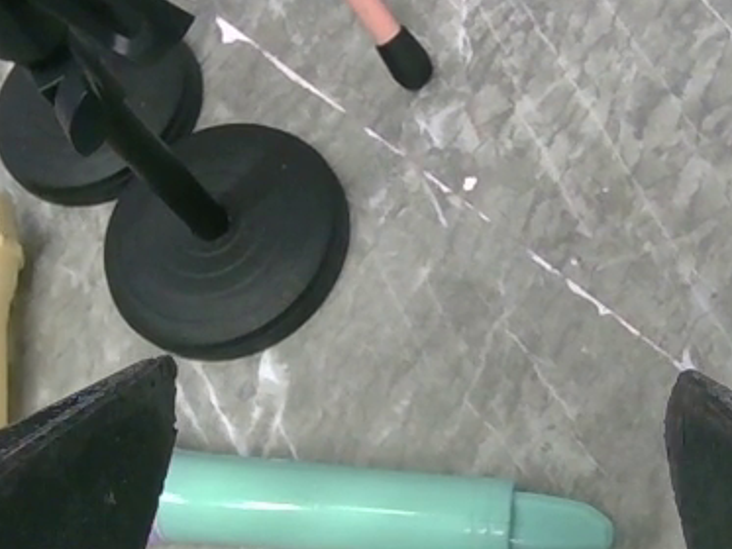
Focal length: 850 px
- Report the depth value at the surface at (x=517, y=46). Answer in cm.
- About 40.3 centimetres
- Report the depth value at the surface at (x=199, y=348). Answer in cm.
- About 37.5 centimetres
- Report the depth value at the surface at (x=358, y=310). Answer in cm.
- About 37.4 centimetres
- Report the depth value at the surface at (x=424, y=216). Answer in cm.
- About 38.2 centimetres
- Report the depth value at the surface at (x=85, y=336). Answer in cm.
- About 40.7 centimetres
- Report the depth value at the surface at (x=38, y=530). Answer in cm.
- About 10.6 centimetres
